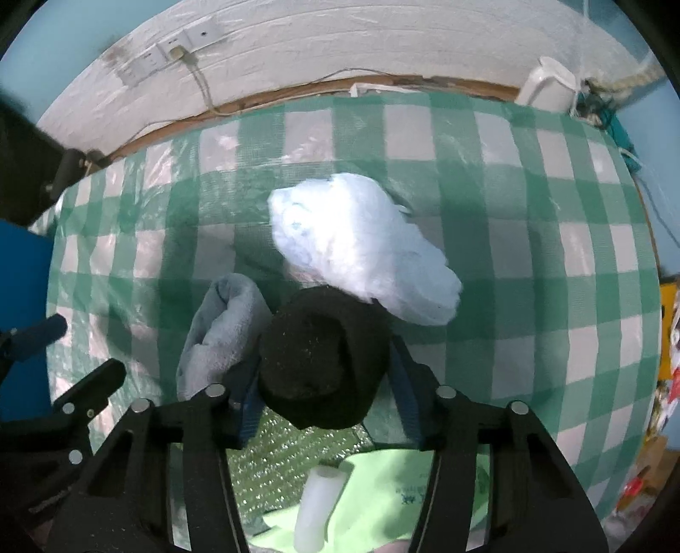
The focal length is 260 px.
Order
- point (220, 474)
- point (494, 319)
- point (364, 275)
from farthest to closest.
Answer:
point (494, 319) → point (364, 275) → point (220, 474)

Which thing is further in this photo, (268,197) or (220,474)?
(268,197)

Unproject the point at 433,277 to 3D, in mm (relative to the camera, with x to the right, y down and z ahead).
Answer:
(42, 1, 101)

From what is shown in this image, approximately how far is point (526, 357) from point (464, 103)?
16.1cm

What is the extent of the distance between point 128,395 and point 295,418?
154mm

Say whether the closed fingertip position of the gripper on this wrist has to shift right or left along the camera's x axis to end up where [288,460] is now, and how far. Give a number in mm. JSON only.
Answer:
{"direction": "left", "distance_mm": 23}

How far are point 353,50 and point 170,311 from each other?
2.298 ft

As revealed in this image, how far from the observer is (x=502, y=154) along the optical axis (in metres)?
0.126

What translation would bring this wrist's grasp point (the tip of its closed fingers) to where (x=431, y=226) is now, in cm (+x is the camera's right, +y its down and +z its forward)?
(5.6, -6.3, 0.6)

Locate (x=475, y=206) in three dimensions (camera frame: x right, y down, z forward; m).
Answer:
(0.086, -0.040, 0.133)

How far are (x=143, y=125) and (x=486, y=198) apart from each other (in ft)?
3.279

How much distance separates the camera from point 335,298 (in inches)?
3.94

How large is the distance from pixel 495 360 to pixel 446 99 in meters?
0.160

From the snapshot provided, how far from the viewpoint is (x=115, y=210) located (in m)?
0.162

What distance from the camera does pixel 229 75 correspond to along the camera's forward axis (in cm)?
52.5

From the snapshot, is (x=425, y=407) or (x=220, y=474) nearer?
(x=220, y=474)

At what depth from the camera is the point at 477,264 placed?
130 mm

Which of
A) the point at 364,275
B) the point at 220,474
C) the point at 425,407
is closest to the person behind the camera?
the point at 220,474

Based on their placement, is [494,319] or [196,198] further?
[196,198]

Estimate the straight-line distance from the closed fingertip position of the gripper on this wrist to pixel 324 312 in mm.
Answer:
41

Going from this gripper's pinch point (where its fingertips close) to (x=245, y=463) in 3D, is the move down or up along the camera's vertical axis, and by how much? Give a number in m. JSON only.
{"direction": "down", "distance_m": 0.071}

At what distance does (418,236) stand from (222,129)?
14.0cm

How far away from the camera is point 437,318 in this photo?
4.13 inches

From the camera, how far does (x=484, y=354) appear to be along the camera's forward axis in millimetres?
123

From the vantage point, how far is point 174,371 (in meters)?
0.142

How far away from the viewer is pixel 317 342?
90 millimetres

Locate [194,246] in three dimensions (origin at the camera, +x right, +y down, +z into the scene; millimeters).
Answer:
(-86, -18, 152)
